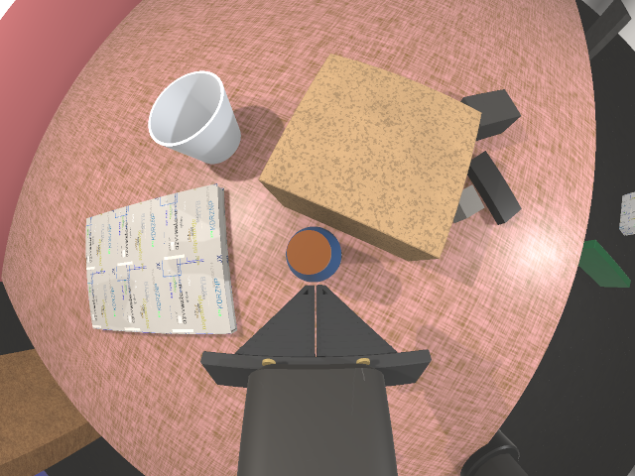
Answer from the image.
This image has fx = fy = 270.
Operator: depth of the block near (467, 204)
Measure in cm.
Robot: Approximately 23.9 cm.
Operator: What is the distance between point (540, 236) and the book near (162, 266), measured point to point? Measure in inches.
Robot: Somewhere around 18.4 in.
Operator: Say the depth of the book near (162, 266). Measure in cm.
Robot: The depth is 27.8 cm.
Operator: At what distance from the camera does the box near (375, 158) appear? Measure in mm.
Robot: Around 190 mm.
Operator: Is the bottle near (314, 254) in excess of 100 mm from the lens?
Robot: Yes.
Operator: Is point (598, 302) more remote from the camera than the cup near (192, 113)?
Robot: Yes.
